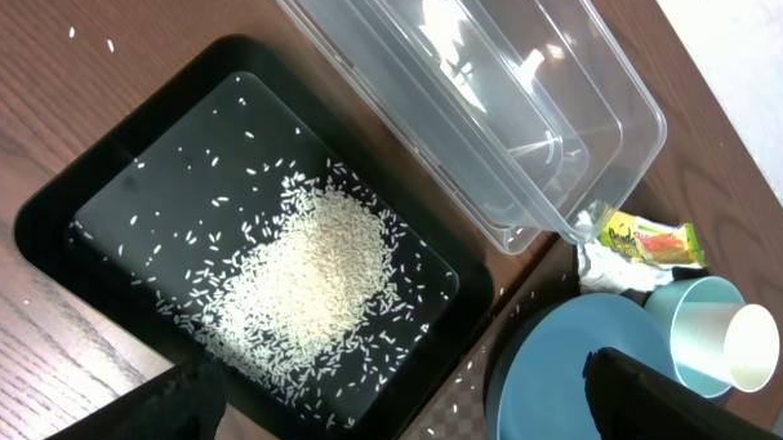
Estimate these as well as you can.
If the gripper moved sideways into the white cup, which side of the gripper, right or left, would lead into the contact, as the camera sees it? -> right
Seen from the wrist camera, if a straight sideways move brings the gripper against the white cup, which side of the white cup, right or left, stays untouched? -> right
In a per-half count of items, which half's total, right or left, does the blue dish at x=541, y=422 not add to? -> left
